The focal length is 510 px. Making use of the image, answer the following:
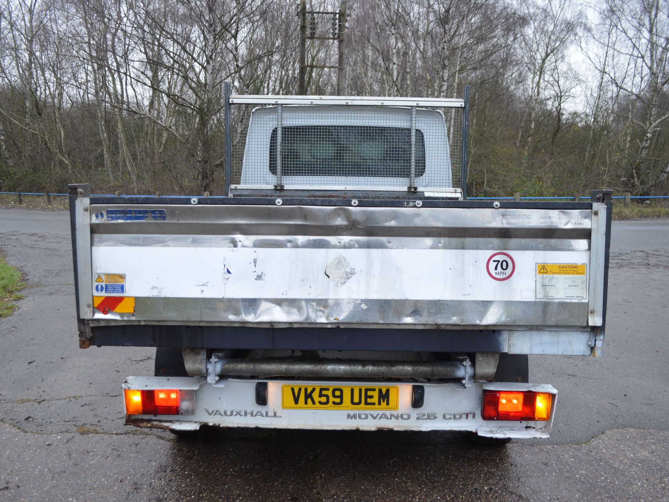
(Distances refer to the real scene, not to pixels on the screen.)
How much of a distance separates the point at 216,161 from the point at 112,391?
12.5 m

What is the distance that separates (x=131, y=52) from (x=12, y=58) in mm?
13419

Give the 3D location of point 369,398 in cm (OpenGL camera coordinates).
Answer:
(19, -79, -273)

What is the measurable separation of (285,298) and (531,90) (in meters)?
30.0

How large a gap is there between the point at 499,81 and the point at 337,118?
25264mm

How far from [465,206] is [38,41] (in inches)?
1086

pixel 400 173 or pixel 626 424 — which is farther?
pixel 400 173

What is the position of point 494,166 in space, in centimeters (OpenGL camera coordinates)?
(772, 408, -2459)

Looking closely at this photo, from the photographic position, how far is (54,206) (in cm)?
2290

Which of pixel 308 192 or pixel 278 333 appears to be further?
pixel 308 192

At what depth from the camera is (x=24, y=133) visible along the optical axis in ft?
91.9

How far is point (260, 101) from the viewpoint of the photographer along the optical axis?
4.61 metres

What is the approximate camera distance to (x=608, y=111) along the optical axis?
27.2m

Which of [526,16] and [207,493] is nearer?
[207,493]

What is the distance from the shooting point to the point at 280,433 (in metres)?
3.63

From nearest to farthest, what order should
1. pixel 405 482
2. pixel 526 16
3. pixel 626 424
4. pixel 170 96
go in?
pixel 405 482
pixel 626 424
pixel 170 96
pixel 526 16

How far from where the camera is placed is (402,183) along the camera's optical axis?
4.70 meters

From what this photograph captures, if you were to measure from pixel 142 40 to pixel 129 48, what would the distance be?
1.58m

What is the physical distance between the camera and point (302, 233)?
2417mm

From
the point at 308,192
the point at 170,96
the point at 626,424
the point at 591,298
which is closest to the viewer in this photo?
the point at 591,298

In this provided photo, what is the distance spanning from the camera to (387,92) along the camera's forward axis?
2361 centimetres

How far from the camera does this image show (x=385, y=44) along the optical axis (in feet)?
73.8

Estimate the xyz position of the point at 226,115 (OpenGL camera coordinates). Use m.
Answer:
(-0.97, 1.22, -4.60)
